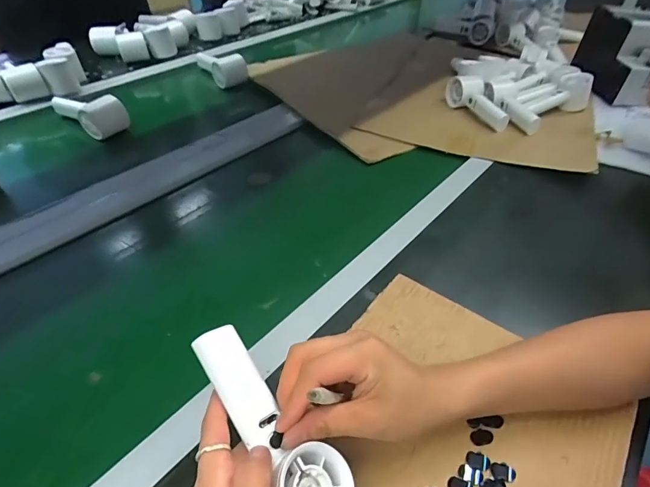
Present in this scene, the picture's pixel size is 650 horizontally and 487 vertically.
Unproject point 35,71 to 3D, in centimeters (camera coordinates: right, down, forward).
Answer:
(-52.4, -31.1, 81.1)

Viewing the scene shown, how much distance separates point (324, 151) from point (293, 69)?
0.344 m

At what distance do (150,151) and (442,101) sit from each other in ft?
1.913

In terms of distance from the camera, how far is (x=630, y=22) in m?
0.778

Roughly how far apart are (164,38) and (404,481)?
40.52 inches

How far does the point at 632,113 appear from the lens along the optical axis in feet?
2.710

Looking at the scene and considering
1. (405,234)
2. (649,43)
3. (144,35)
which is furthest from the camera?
(144,35)

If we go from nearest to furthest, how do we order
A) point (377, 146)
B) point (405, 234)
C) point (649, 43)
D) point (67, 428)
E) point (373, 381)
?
point (373, 381) < point (67, 428) < point (405, 234) < point (377, 146) < point (649, 43)

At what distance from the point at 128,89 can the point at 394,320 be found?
34.29 inches

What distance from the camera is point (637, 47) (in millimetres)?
806

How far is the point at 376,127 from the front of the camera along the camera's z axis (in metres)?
0.736

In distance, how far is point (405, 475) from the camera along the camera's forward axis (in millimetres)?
321

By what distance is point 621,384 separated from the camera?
32.4 centimetres

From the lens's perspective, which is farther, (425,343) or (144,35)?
(144,35)

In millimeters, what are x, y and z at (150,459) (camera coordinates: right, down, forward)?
(-140, 175, 333)

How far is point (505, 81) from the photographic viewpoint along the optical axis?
81.9 cm

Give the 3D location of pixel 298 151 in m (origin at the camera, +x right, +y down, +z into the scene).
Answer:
(-0.044, -0.160, 0.737)

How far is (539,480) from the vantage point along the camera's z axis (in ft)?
1.020

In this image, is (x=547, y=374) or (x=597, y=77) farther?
(x=597, y=77)

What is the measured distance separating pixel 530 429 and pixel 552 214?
0.394 m

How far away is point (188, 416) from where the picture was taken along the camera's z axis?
1.165 feet

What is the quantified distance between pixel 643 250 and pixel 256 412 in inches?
24.02
